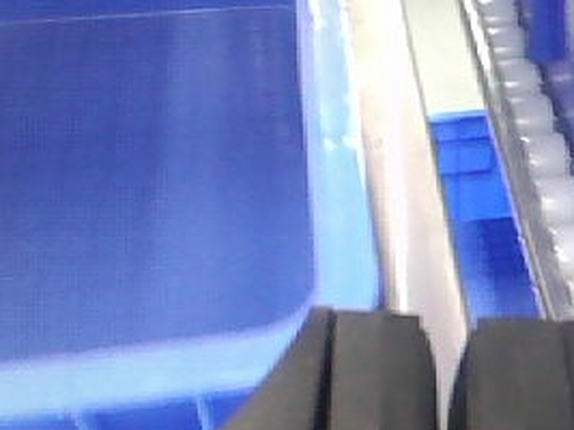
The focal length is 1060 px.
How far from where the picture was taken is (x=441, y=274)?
452mm

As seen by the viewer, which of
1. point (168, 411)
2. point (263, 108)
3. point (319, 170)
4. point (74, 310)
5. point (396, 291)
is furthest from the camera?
point (263, 108)

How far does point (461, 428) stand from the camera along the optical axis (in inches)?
3.95

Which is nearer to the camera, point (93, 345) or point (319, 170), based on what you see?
point (319, 170)

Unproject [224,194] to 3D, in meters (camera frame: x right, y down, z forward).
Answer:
(-0.030, -0.010, 0.524)

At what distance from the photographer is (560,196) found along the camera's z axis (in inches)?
20.64

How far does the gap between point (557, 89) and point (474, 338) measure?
1.593 feet

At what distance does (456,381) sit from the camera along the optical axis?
111mm

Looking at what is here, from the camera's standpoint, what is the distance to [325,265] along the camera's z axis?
0.845ft

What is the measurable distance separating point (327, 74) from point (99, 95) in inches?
11.53

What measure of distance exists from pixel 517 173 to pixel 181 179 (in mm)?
176

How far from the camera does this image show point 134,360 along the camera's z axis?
24.3 cm

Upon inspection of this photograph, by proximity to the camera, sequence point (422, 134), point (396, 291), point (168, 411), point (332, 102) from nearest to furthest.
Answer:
point (168, 411) → point (332, 102) → point (396, 291) → point (422, 134)

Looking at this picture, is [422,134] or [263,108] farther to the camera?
[263,108]

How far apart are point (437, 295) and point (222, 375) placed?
22.0cm

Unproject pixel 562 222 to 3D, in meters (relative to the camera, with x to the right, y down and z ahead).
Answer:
(0.136, 0.004, 0.514)

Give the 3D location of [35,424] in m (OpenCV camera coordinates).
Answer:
(-0.053, 0.045, 0.241)

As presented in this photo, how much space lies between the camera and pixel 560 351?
109 millimetres

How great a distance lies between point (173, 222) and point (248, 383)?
0.28 m

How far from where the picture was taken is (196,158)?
545 millimetres

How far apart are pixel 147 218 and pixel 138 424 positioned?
0.28m

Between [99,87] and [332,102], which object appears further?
[99,87]

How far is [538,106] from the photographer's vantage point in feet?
1.90
